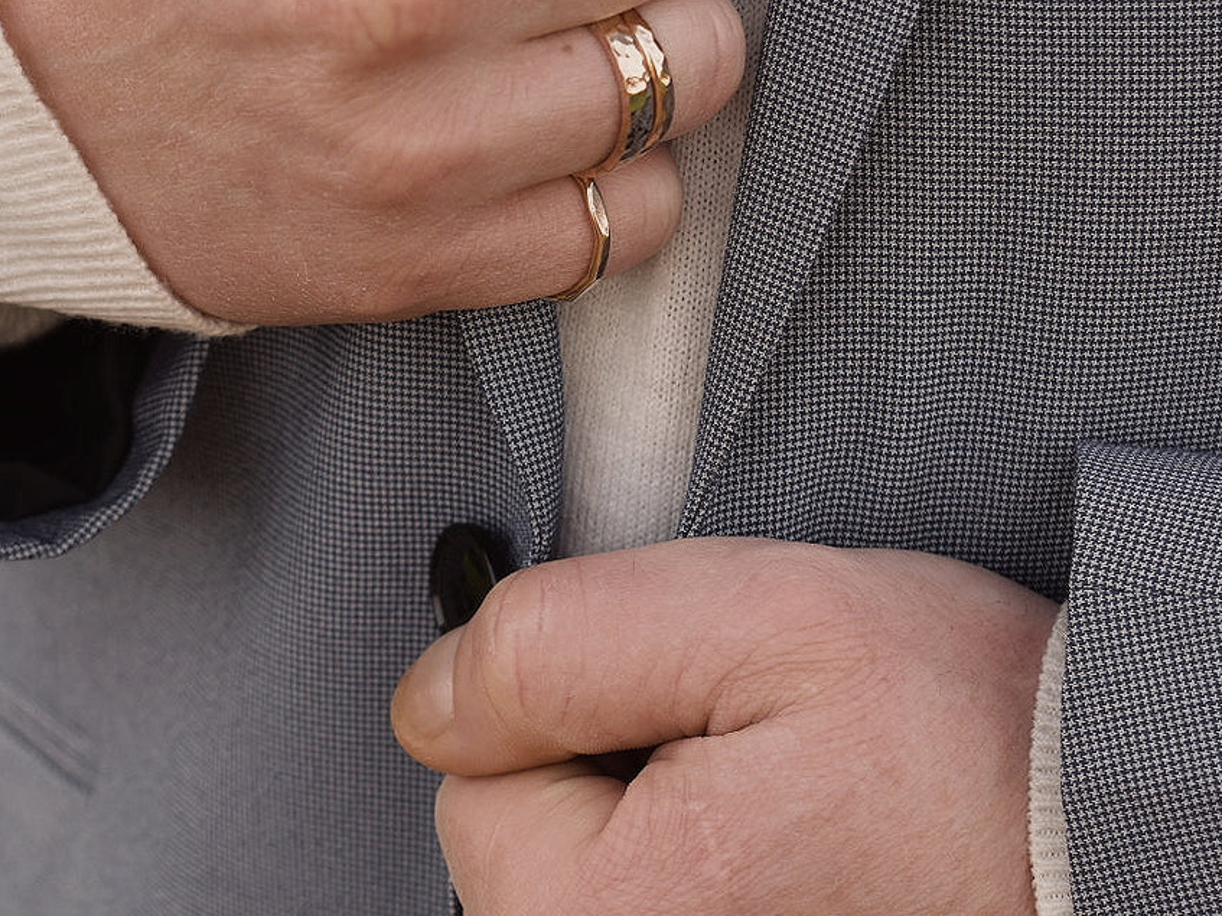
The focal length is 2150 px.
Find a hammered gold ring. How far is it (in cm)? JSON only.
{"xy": [635, 88], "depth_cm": 34.2}
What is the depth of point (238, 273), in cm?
35.8
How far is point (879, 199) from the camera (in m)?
0.37
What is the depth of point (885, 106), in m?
0.37
